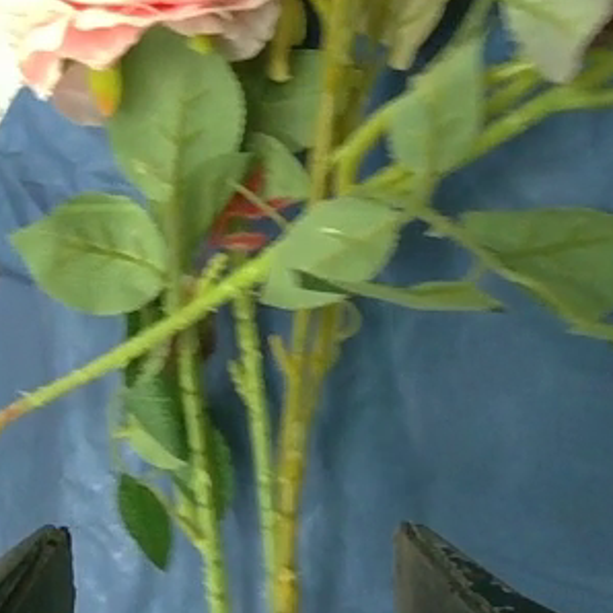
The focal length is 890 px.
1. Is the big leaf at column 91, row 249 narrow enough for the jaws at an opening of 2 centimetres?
Nope.
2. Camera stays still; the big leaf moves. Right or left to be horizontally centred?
right
